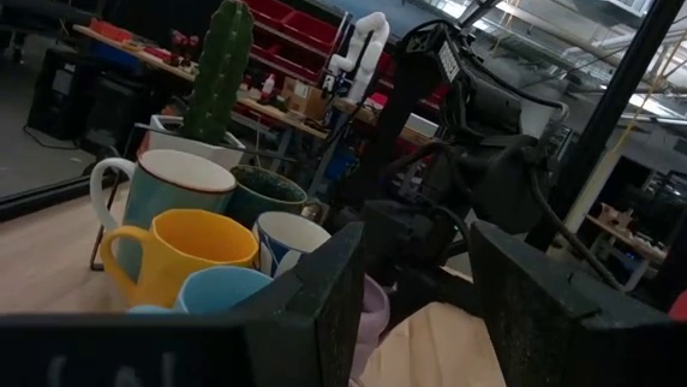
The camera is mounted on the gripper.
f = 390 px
**Would rotating the camera to the left push the white handle at (121,164) further from the centre of view?**
No

**If the image were mirrored left-to-right, which side would the white handle at (121,164) be on relative to the blue mug at (292,236), right or left?**
Right

**If someone said the camera shows the blue mug at (292,236) on the gripper's right, would you disagree or agree?**
Disagree

